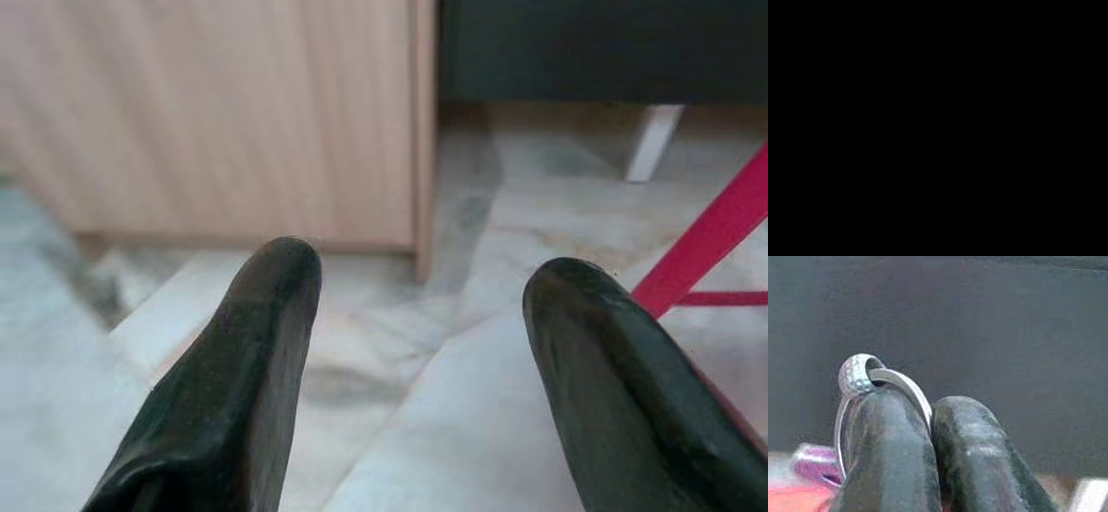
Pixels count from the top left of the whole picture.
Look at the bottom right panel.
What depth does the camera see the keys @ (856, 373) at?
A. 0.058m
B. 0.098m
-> B
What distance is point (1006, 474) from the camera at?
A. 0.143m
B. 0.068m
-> B
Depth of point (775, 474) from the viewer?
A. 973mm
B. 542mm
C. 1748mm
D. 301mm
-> A
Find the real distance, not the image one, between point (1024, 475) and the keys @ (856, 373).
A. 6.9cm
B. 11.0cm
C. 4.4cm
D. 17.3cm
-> C
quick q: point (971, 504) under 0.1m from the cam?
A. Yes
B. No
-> A
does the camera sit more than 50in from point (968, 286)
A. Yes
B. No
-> B
